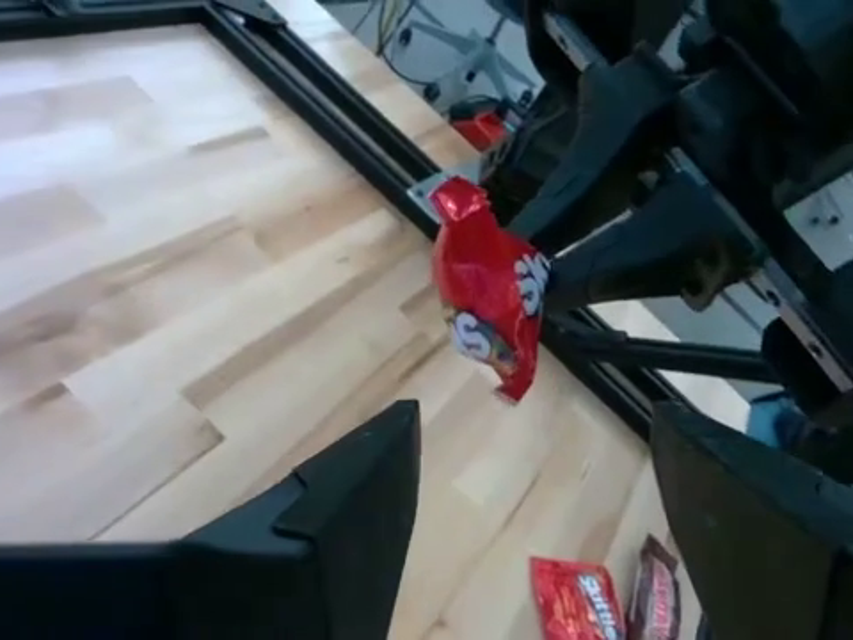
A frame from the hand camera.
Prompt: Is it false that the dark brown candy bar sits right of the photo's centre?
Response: no

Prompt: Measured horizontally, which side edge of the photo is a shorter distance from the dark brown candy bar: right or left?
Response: right

